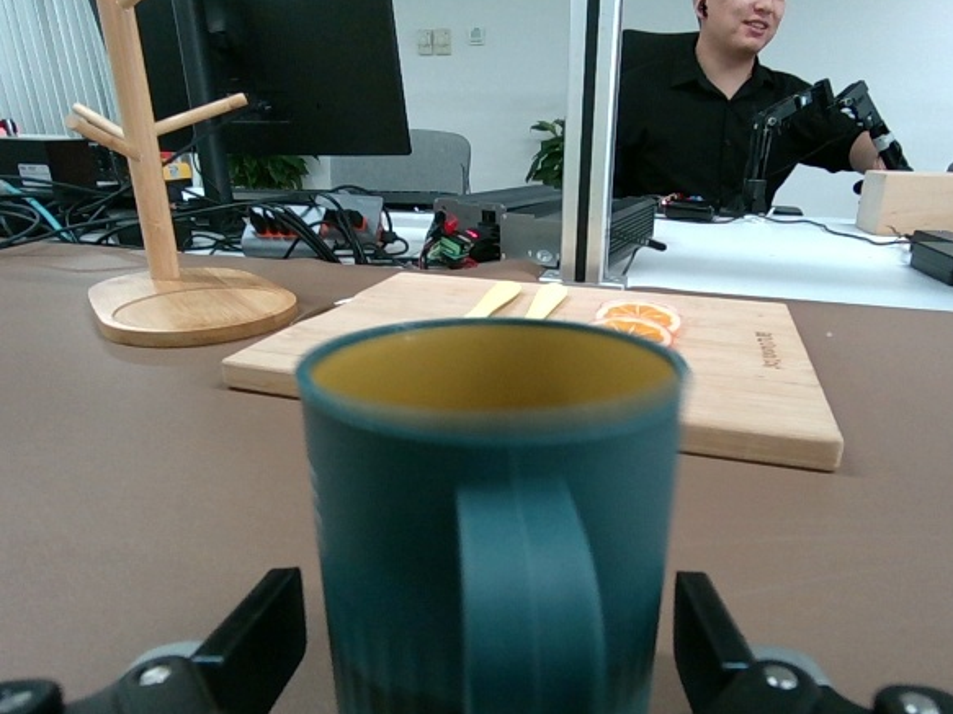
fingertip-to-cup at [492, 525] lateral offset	0.5 cm to the right.
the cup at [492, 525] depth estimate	9.4 cm.
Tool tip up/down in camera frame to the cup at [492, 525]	Up.
